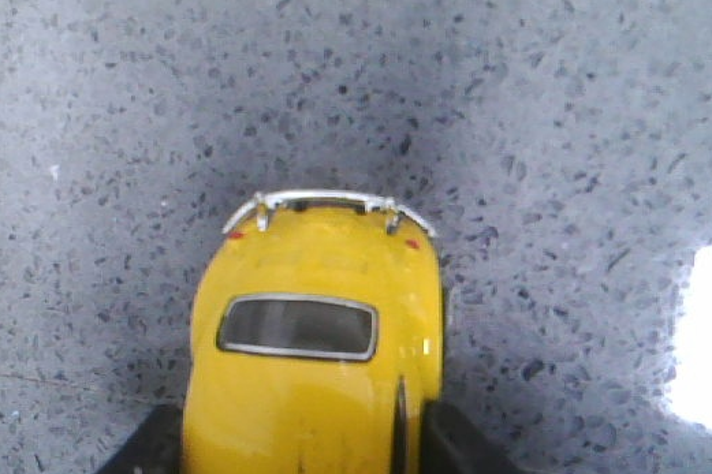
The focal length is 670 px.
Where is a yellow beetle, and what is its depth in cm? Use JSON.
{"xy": [316, 331], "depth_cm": 10.0}
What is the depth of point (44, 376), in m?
0.156
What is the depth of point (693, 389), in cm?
11.9
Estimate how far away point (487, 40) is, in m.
0.124
